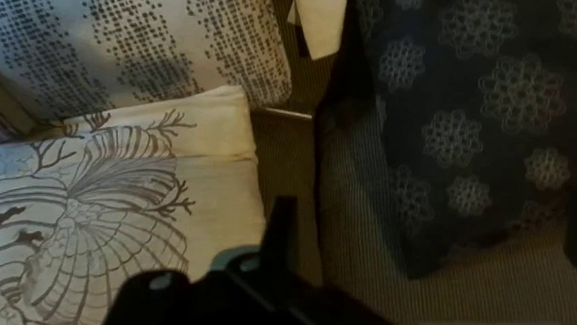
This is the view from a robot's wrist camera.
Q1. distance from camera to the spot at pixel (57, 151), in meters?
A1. The range from the camera to the spot at pixel (57, 151) is 0.701 meters.

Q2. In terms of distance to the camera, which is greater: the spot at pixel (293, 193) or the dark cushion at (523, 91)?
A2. Measured from the camera, the farther of the spot at pixel (293, 193) and the dark cushion at (523, 91) is the spot at pixel (293, 193).

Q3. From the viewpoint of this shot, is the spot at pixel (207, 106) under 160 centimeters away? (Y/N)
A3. Y.

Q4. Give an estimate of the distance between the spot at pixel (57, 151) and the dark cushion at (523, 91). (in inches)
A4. Going straight from the spot at pixel (57, 151) to the dark cushion at (523, 91) covers 23.9 inches.

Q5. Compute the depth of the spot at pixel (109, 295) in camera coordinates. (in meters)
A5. The distance between the lens and the spot at pixel (109, 295) is 0.594 meters.

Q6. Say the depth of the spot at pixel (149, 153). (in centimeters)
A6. The spot at pixel (149, 153) appears at a camera distance of 69.0 centimeters.

